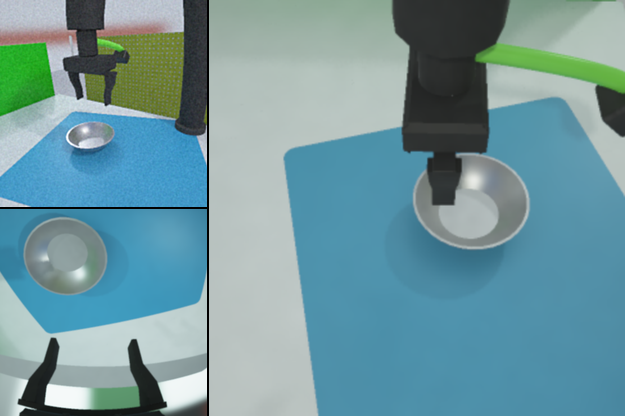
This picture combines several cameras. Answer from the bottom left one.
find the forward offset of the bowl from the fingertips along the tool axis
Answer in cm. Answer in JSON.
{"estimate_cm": 15.1}
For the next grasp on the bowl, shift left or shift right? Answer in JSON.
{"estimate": "left"}
